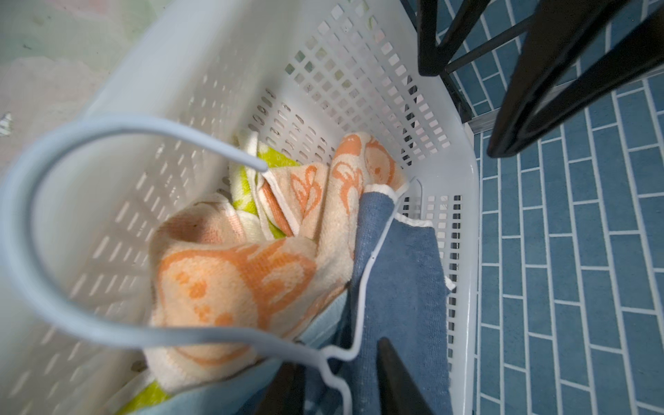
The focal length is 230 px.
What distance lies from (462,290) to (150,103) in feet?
0.83

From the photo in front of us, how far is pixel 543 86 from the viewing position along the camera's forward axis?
81 mm

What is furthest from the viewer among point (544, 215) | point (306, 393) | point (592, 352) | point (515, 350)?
point (544, 215)

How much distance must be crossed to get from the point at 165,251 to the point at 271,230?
75 millimetres

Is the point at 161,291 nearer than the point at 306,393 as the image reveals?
Yes

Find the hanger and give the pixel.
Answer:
[108, 119]

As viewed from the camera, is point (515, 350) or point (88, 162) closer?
point (88, 162)

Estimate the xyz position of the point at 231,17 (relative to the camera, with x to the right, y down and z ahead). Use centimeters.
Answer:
(-3.8, -6.7, 8.4)

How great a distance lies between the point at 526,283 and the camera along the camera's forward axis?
48.0cm

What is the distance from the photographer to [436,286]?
7.69 inches

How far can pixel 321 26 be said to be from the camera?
6.80 inches

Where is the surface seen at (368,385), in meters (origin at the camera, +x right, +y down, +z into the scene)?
(0.018, 0.084, 0.124)

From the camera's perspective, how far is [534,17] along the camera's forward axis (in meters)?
0.08

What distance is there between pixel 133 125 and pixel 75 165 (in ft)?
0.05

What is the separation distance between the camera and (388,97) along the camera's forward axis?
0.21 metres

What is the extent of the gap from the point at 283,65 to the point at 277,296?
18.2 cm

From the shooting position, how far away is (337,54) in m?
0.19

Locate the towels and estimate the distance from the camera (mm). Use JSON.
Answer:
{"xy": [233, 280], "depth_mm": 91}

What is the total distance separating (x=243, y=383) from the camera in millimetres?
109
